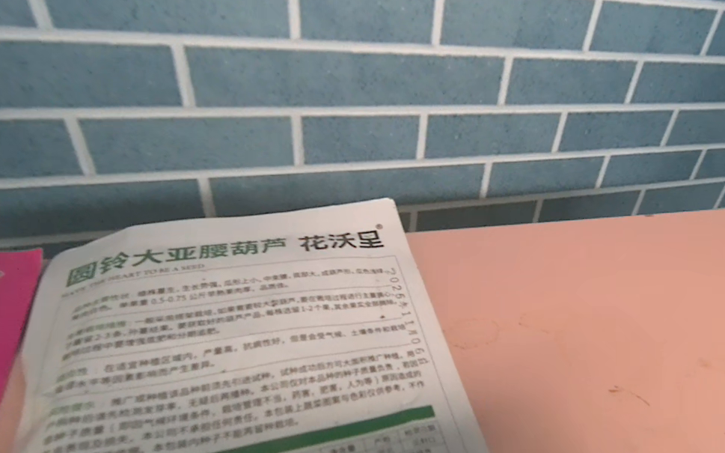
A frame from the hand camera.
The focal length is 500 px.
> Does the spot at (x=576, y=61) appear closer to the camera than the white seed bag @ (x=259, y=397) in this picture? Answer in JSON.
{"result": false}
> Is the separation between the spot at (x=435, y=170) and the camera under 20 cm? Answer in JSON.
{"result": false}
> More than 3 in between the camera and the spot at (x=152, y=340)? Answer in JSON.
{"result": true}
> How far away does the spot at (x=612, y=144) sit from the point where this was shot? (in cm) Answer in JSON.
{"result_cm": 43.1}
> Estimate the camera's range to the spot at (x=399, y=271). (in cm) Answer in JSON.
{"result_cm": 19.1}
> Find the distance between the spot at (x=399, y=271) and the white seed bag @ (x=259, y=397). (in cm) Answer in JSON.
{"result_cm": 6.7}
